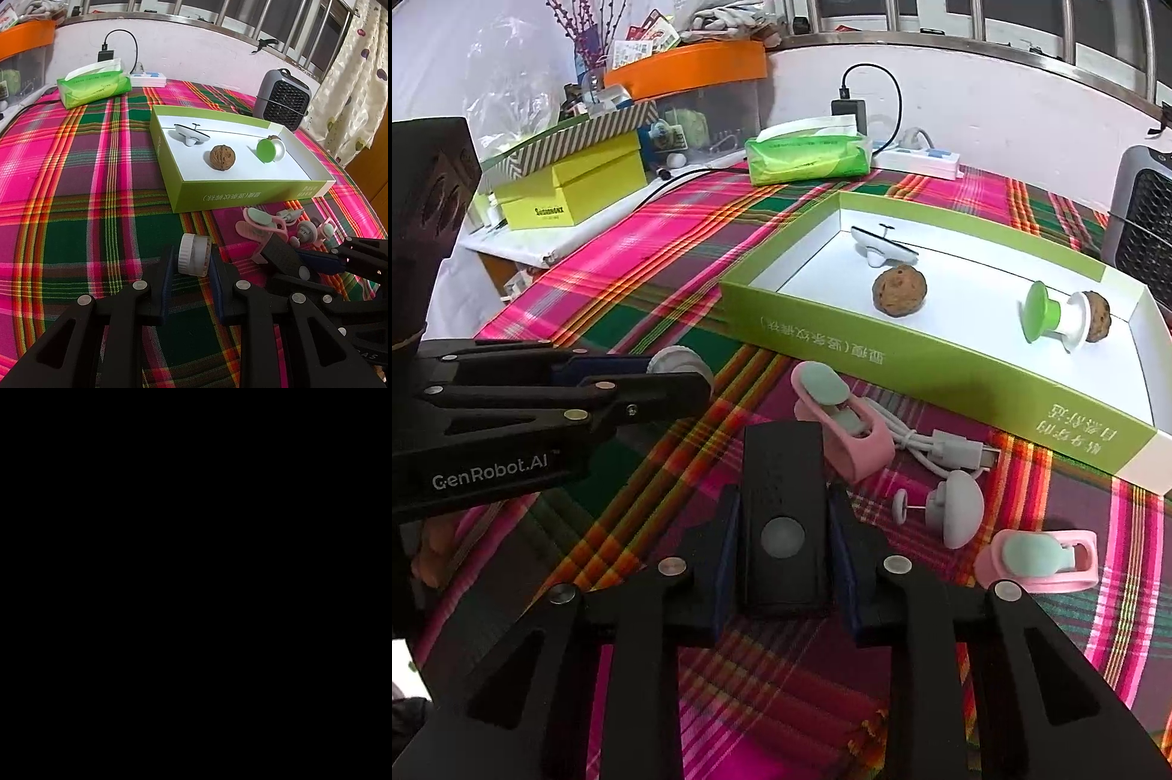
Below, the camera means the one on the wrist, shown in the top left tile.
The green-and-white spool seen at <269, 149> and the small white-capped jar seen at <194, 254>: distance? Answer in a sentence.
The 3D distance between the green-and-white spool seen at <269, 149> and the small white-capped jar seen at <194, 254> comes to 18.6 cm.
The walnut seen at <222, 157> and the tissue pack seen at <95, 87>: distance? Answer in a sentence.
The 3D distance between the walnut seen at <222, 157> and the tissue pack seen at <95, 87> comes to 26.5 cm.
The surface at <172, 200> and the surface at <205, 89>: distance? Answer in a sentence.
The 3D distance between the surface at <172, 200> and the surface at <205, 89> comes to 45.4 cm.
The surface at <82, 97> and the surface at <185, 49>: distance? Answer in a sentence.
The 3D distance between the surface at <82, 97> and the surface at <185, 49> comes to 38.1 cm.
The surface at <167, 232> and the surface at <90, 203>: distance? Answer in a sentence.
The 3D distance between the surface at <167, 232> and the surface at <90, 203> comes to 6.9 cm.
Estimate the distance between the camera and the small white-capped jar seen at <194, 254>. Answer in a sentence.
Along the camera's viewing axis, the small white-capped jar seen at <194, 254> is 10.6 cm out.
I want to know how far the tissue pack seen at <95, 87> is from the camera. Answer in a sentence.
The camera sees the tissue pack seen at <95, 87> at a depth of 25.4 cm.
Let me know the depth of the green-and-white spool seen at <269, 149>. Answer in a sentence.
The camera is separated from the green-and-white spool seen at <269, 149> by 22.8 cm.
